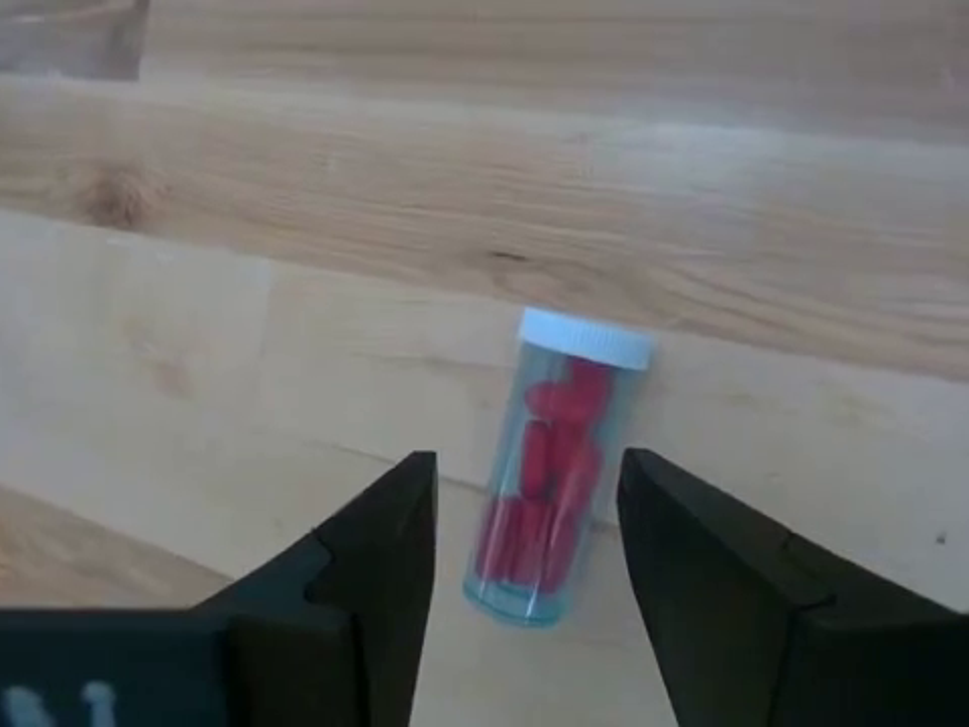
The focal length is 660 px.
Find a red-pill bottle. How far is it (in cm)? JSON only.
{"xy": [584, 356], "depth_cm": 12.2}
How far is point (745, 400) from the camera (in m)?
0.134
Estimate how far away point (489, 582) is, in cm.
13.9
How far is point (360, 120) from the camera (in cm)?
16.5
